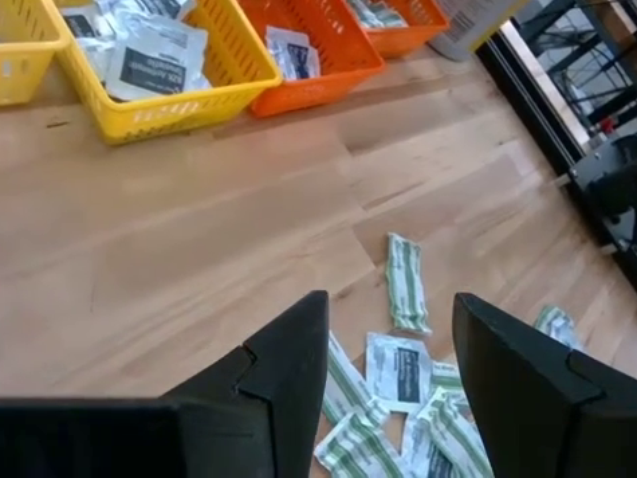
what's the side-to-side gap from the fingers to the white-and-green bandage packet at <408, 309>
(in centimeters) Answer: That's 3.4 cm to the right.
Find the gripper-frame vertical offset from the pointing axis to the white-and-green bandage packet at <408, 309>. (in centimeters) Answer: It's 11.1 cm down.
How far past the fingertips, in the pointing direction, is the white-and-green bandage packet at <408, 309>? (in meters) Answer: The white-and-green bandage packet at <408, 309>: 0.204 m.
